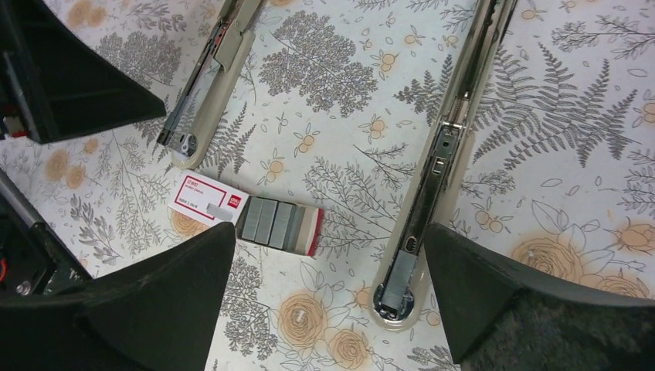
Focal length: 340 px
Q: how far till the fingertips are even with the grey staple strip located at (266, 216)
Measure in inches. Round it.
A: Approx. 3 in
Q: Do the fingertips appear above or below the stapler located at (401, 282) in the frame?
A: Above
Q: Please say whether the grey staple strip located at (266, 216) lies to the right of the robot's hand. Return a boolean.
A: False
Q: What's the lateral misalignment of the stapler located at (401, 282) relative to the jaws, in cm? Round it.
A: Right 5 cm
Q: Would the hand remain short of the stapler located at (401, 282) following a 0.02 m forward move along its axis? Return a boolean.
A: False
